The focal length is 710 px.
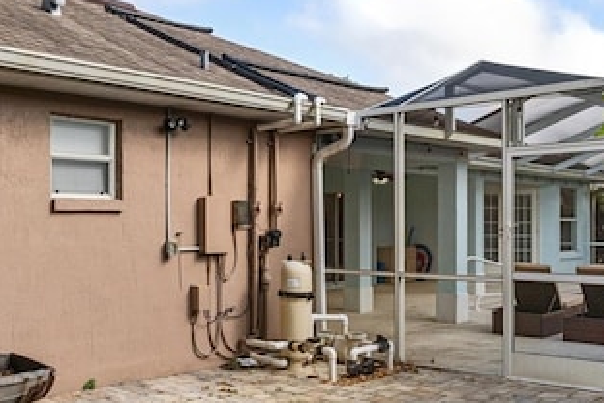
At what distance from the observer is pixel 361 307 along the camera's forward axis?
11011mm

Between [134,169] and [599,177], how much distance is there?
17.0 feet

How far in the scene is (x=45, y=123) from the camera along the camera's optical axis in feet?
19.6

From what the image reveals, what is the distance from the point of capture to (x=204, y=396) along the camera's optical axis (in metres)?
6.14

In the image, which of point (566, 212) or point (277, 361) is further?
point (566, 212)

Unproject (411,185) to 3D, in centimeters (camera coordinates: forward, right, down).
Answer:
(1491, 219, -32)

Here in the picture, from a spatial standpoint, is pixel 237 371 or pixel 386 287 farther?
pixel 386 287

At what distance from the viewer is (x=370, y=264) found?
12.0 m

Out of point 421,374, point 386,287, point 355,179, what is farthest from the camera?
point 386,287

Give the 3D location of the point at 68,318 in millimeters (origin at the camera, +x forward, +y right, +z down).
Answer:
(6075, -2053, 1030)

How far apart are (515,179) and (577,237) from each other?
2574mm

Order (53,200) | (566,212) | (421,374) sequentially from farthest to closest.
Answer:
(566,212), (421,374), (53,200)

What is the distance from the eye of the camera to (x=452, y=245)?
11335 millimetres

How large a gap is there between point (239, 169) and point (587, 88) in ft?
11.2

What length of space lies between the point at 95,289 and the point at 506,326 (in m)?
3.91

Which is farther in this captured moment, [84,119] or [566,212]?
[566,212]

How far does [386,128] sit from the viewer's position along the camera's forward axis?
8.26m

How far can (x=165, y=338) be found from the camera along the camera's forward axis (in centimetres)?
690

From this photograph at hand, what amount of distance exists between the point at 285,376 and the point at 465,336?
3.45 m

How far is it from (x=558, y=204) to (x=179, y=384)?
5.55 meters

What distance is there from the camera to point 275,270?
8071mm

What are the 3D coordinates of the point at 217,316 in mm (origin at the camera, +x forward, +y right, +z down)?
(7451, -897, 1219)

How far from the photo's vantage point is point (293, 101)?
7.40 meters
